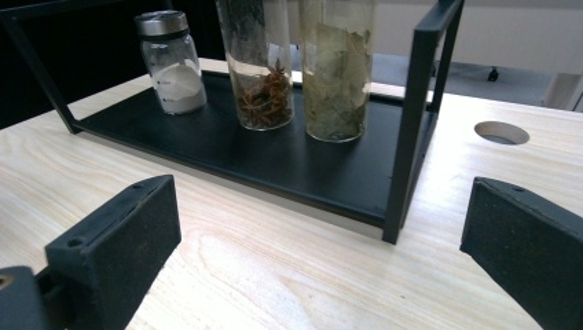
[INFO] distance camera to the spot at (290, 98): 324mm.
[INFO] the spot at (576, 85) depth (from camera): 1198mm.
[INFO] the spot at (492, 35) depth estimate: 1235mm.
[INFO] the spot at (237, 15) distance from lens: 261mm.
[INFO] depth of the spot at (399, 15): 1390mm.
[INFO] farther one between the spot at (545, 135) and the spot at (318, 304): The spot at (545, 135).
